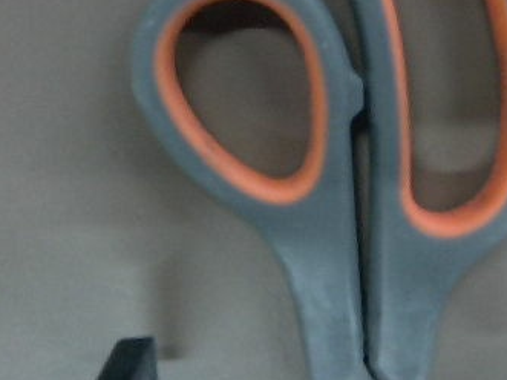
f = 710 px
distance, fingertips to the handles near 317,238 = 3.4 centimeters
